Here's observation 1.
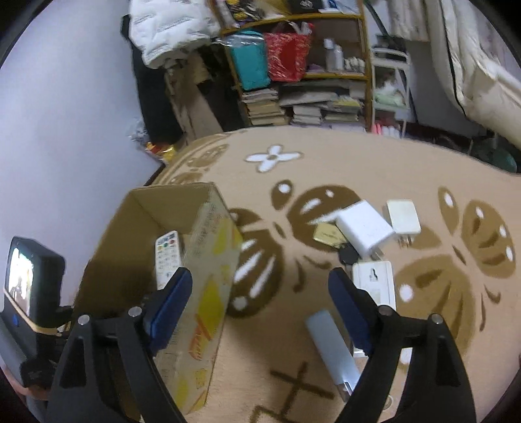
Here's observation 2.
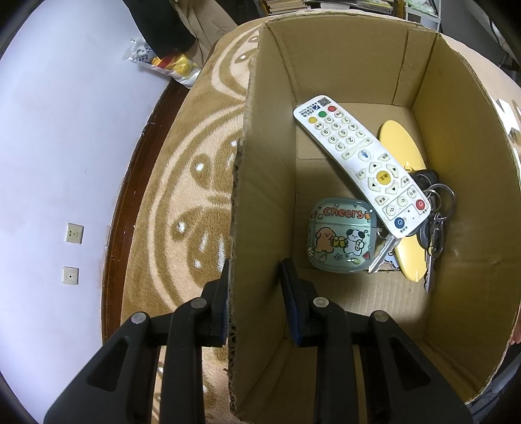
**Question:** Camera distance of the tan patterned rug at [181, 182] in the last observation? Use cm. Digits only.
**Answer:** 24.4

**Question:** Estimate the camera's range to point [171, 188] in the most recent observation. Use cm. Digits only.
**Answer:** 24.8

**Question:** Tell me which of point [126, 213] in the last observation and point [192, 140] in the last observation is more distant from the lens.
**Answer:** point [126, 213] in the last observation

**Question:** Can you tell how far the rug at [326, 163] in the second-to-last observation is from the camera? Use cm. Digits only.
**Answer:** 34.0

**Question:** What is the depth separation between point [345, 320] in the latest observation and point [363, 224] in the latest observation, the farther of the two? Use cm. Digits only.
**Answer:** 6.7

